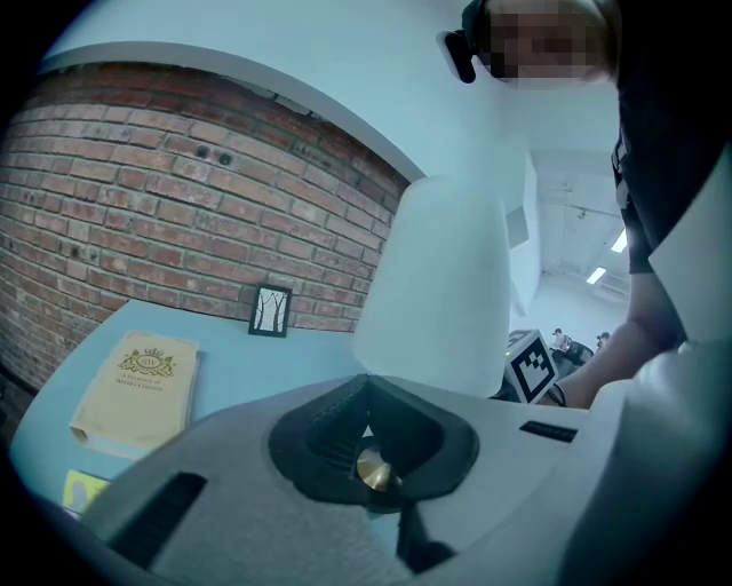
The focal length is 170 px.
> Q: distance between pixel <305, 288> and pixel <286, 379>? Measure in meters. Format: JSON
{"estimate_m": 0.306}
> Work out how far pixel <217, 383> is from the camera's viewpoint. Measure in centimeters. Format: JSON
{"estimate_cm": 24.3}
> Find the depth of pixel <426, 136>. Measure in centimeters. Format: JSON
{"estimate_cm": 48.5}
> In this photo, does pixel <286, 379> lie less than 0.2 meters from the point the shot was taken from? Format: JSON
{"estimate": false}
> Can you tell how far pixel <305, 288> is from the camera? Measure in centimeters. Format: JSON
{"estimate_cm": 57.1}
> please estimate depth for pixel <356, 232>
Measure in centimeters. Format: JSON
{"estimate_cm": 61.4}
